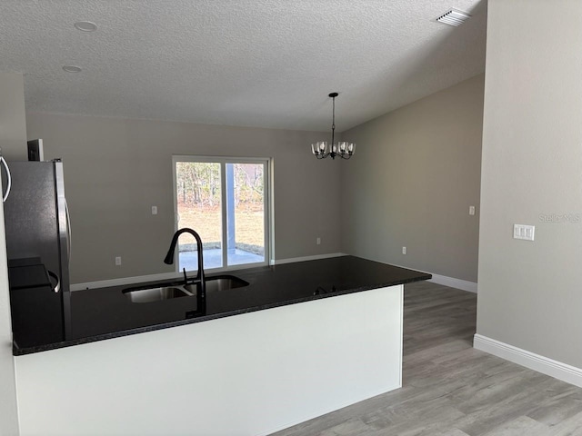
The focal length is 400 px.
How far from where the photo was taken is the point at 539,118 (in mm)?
2916

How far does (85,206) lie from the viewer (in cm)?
519

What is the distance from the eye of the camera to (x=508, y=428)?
7.52 ft

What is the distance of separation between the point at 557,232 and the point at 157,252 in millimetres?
4823

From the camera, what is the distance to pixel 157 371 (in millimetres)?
1860

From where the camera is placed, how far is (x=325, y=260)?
3002 millimetres

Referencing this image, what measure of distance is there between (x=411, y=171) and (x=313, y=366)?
4315 mm

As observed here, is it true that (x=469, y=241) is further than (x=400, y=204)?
No

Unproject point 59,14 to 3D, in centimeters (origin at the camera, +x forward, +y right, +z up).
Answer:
(281, -163, 144)

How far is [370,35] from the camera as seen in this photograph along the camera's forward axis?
366 cm

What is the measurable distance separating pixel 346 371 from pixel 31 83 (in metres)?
3.94

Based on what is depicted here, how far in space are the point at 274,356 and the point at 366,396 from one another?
0.80 meters

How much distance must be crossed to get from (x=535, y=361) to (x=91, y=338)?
3.06m

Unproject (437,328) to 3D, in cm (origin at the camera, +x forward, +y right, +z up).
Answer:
(391, 144, -108)

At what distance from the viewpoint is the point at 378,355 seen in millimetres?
2605

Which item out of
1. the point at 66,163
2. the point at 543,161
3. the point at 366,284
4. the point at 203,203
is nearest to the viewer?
the point at 366,284

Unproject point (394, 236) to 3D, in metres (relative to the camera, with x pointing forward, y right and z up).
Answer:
(6.40, 1.66, -0.30)

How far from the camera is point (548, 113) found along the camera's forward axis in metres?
2.86

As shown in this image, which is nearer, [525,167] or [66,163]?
[525,167]

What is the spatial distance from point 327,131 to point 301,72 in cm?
295

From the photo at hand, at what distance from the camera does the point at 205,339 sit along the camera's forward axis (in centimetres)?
197

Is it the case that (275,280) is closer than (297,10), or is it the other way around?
(275,280)

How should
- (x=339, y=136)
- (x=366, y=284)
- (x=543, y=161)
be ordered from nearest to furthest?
(x=366, y=284) < (x=543, y=161) < (x=339, y=136)
